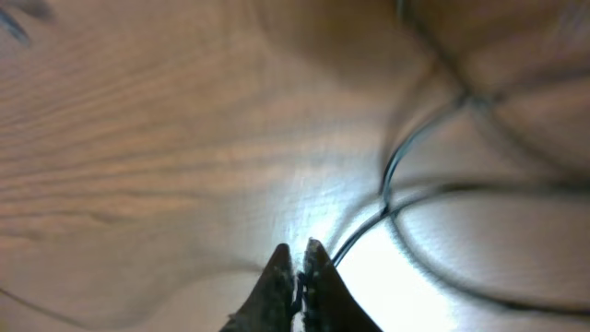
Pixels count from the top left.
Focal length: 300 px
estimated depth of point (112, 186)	215 mm
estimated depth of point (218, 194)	196 mm
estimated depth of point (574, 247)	154 mm
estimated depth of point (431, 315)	185 mm
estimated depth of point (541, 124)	142 mm
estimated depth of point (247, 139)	180 mm
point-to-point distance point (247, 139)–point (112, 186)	113 mm
